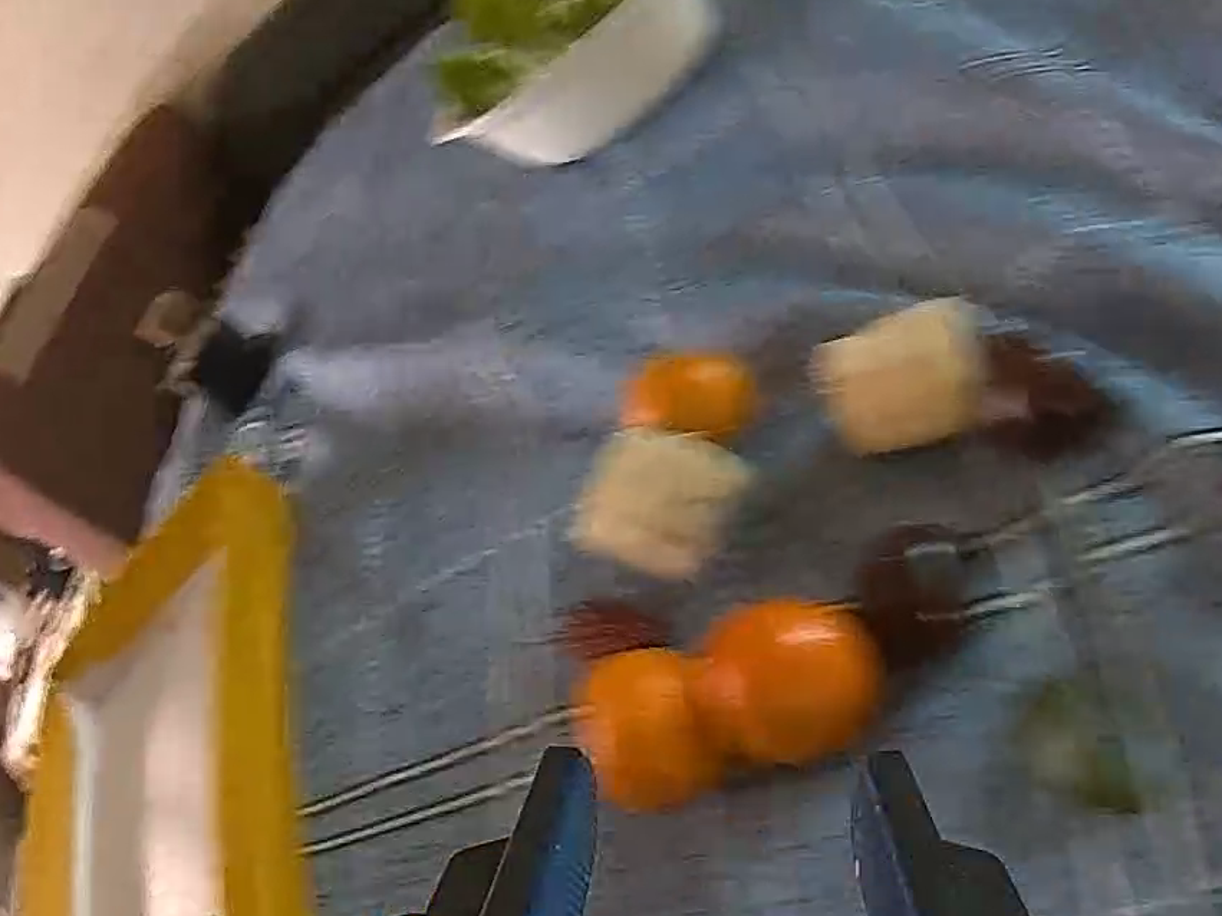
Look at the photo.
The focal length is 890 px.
The width of the dark fruit at pixel 916,573 is 2.4 centimeters.
